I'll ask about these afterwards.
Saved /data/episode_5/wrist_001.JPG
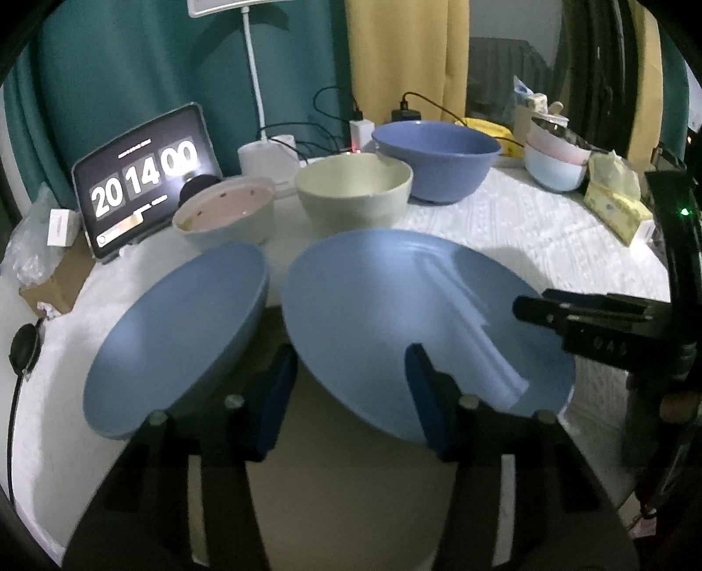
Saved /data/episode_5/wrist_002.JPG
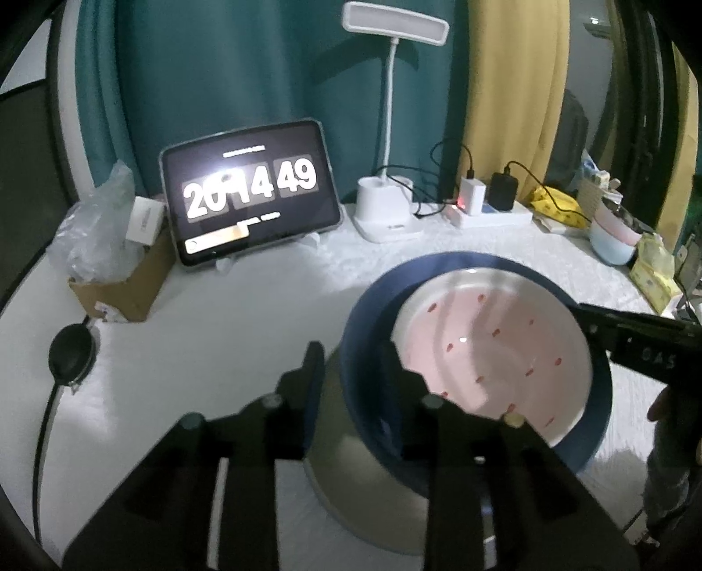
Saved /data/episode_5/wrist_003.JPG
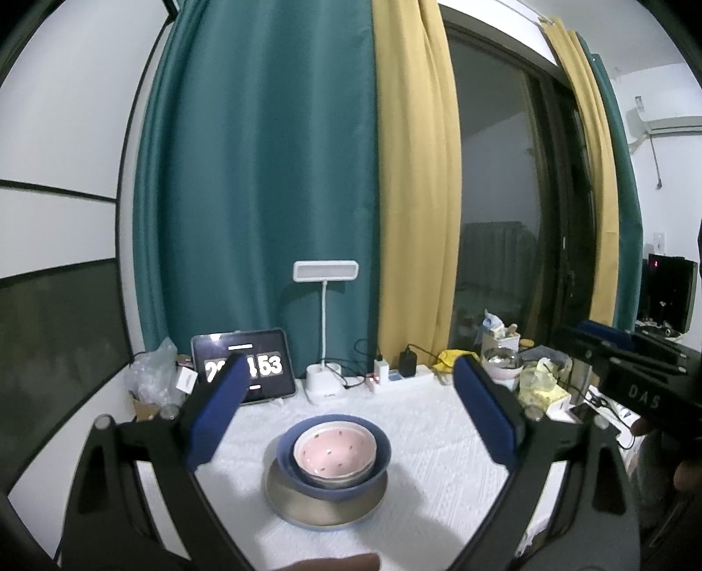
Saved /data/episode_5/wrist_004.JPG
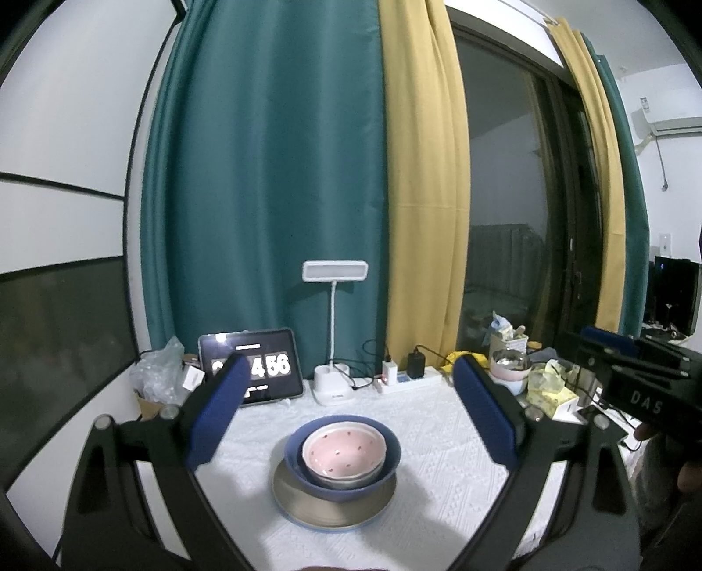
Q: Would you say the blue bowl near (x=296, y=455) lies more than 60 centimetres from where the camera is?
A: No
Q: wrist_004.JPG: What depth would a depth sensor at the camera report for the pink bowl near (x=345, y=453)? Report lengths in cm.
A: The photo places the pink bowl near (x=345, y=453) at a depth of 37.3 centimetres.
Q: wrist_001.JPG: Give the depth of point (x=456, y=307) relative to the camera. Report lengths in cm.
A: The estimated depth of point (x=456, y=307) from the camera is 18.6 centimetres.
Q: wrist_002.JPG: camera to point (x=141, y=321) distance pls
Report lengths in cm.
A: From the lens, point (x=141, y=321) is about 25.8 centimetres away.
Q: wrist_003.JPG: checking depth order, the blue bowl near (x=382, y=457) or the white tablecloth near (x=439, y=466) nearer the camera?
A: Measured from the camera, the closer of the blue bowl near (x=382, y=457) and the white tablecloth near (x=439, y=466) is the blue bowl.
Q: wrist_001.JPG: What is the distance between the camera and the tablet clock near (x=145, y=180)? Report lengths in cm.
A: The photo places the tablet clock near (x=145, y=180) at a depth of 29.8 centimetres.
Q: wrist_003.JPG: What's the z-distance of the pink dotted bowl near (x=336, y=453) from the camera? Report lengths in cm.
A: The pink dotted bowl near (x=336, y=453) is at a depth of 37.7 centimetres.
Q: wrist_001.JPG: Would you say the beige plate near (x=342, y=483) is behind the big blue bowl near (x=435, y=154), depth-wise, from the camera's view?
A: No
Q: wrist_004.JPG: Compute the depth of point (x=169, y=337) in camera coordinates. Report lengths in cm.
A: The estimated depth of point (x=169, y=337) from the camera is 60.1 centimetres.
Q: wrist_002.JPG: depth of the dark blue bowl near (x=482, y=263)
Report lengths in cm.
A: The z-distance from the camera to the dark blue bowl near (x=482, y=263) is 17.4 centimetres.
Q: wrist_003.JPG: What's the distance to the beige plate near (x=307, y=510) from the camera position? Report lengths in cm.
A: The beige plate near (x=307, y=510) sits 29.5 centimetres from the camera.
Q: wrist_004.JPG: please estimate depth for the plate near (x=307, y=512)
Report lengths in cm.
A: The plate near (x=307, y=512) sits 28.7 centimetres from the camera.
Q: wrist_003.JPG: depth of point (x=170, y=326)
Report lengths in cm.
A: The range from the camera to point (x=170, y=326) is 61.6 centimetres.
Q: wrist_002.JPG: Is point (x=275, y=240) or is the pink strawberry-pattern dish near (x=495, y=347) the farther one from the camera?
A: Ranking point (x=275, y=240) and the pink strawberry-pattern dish near (x=495, y=347) by depth, the farther comes out as point (x=275, y=240).
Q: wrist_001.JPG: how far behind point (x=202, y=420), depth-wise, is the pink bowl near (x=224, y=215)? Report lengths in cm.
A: From the viewpoint, the pink bowl near (x=224, y=215) is farther than point (x=202, y=420) by approximately 24.0 centimetres.
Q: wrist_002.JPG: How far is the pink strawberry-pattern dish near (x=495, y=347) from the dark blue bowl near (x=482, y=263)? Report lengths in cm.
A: Taking depth into account, the pink strawberry-pattern dish near (x=495, y=347) and the dark blue bowl near (x=482, y=263) are 6.1 centimetres apart.
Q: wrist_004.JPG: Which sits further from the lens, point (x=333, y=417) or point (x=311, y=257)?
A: Between point (x=311, y=257) and point (x=333, y=417), the more distant from the lens is point (x=311, y=257).
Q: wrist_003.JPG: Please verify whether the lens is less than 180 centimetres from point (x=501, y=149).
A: Yes
